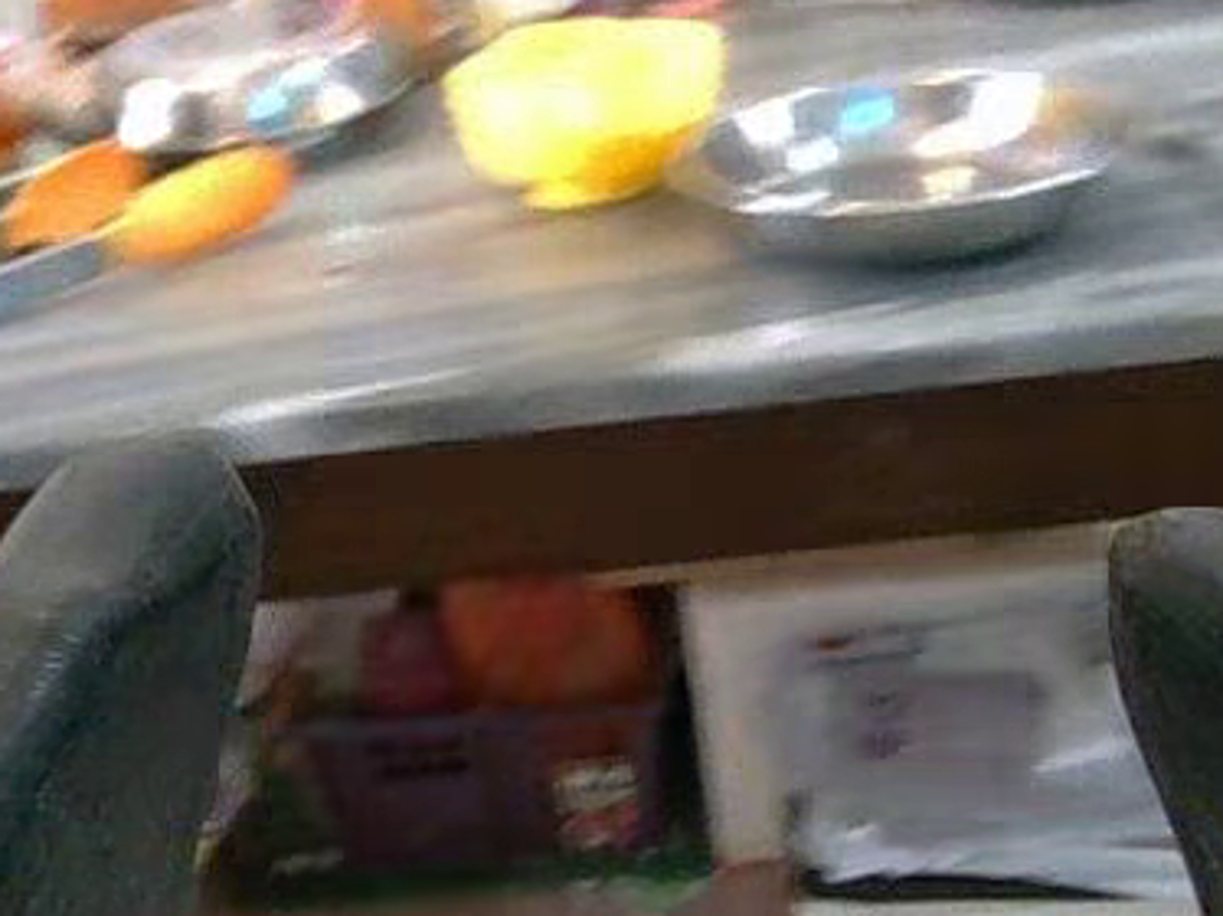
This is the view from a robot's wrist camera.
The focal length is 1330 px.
In the real world, how wide is the bowl located at column 573, row 109?
(A) 106 mm
(B) 226 mm
Answer:
A
What's the z-distance of the bowl located at column 573, row 109 from the camera?
(A) 262 mm
(B) 512 mm
(C) 997 mm
Answer:
B
